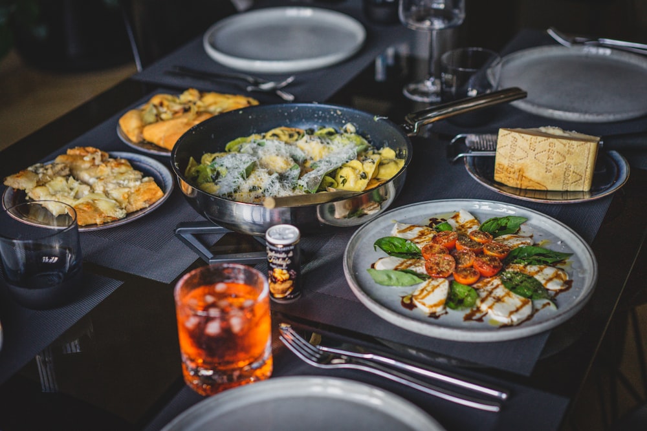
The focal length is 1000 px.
What's the depth to the silverware set at (393, 373)? Answer in a sentence.
I'd estimate 92.0 cm.
The silverware set at (393, 373) from the caprese salad plate at (485, 300), distance? Answer in a sentence.
That's roughly 12.6 cm.
The white dinner plate at (454, 319) or the pasta in pan at (294, 165), farther from camera? Answer in a sentence.
The pasta in pan is deeper.
Farther one, the stainless steel pan at (310, 119) or the caprese salad plate at (485, 300)? Answer in a sentence.
It's the stainless steel pan.
